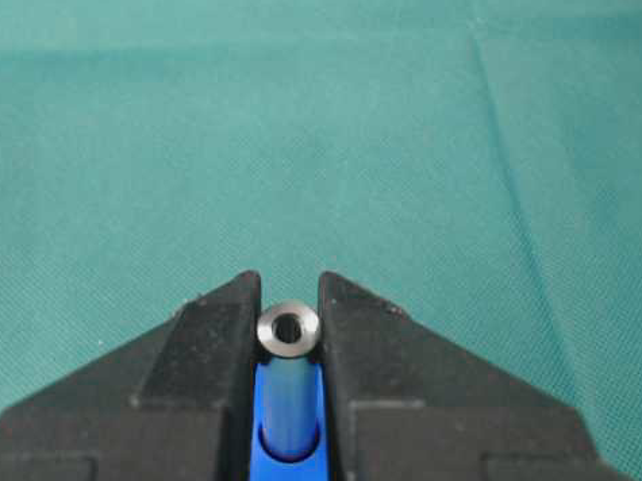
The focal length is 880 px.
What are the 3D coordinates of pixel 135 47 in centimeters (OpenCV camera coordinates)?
(-6.5, -6.8, 30.8)

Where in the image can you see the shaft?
[289,384]

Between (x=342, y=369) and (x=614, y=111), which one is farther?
(x=614, y=111)

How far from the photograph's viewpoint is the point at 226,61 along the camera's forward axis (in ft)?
1.008

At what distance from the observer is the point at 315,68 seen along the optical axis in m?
0.308

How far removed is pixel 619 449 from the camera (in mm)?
240

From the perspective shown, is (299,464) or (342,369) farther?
(299,464)

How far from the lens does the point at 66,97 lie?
11.61 inches

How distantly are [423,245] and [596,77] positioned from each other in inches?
3.78

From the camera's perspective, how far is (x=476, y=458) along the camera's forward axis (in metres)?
0.085

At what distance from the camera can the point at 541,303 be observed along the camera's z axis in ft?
0.862

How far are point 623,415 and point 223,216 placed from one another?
0.427ft

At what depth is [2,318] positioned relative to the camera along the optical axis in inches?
9.86

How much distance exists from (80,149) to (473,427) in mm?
219

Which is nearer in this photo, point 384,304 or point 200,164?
point 384,304

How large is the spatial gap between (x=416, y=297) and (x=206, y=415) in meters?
0.173

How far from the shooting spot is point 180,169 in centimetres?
28.2

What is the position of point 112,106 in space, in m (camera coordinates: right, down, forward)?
(-0.070, -0.045, 0.294)
